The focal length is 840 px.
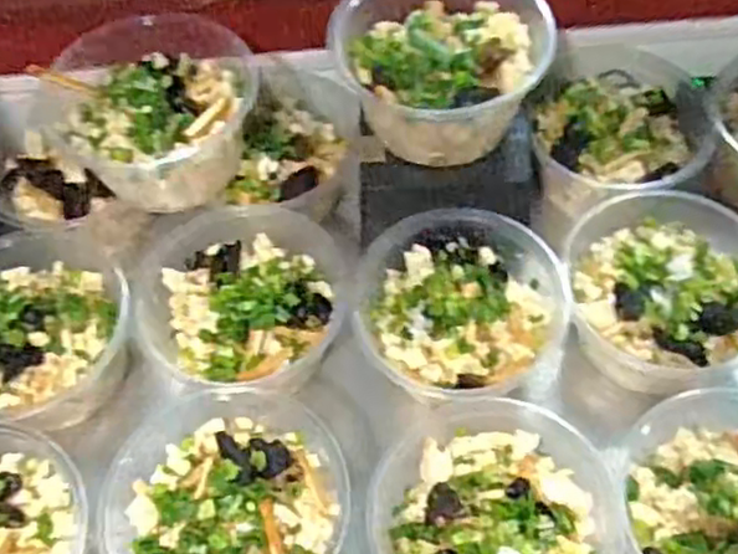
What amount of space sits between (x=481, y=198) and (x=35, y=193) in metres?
0.396

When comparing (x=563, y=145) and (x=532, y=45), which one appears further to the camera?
(x=563, y=145)

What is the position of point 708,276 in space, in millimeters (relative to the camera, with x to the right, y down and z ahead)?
(272, -1, 669)

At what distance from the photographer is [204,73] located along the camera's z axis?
70.3 centimetres

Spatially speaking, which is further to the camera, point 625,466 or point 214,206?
point 214,206

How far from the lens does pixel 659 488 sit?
23.29 inches

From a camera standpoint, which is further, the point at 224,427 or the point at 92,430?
the point at 92,430

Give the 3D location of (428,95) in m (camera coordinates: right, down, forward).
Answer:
(0.044, -0.136, 0.628)

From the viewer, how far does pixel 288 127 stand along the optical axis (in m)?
0.764

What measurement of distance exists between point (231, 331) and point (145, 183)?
0.136 meters

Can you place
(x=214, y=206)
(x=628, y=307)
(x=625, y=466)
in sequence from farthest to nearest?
(x=214, y=206)
(x=628, y=307)
(x=625, y=466)

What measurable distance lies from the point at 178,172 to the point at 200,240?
0.076 meters

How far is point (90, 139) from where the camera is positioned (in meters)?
0.684

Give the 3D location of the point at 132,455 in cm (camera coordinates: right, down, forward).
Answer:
(-17.3, 13.0, 61.6)

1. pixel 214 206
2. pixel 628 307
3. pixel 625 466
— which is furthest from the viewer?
pixel 214 206

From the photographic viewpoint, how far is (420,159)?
2.256 feet

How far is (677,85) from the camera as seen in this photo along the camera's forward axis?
82.1 centimetres

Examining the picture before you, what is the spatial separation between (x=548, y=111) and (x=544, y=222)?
4.14 inches

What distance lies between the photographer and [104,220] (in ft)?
2.502

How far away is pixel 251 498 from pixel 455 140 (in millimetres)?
313

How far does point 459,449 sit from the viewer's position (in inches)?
24.22

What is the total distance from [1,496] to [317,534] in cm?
22.4

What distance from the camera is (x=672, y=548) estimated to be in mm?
566
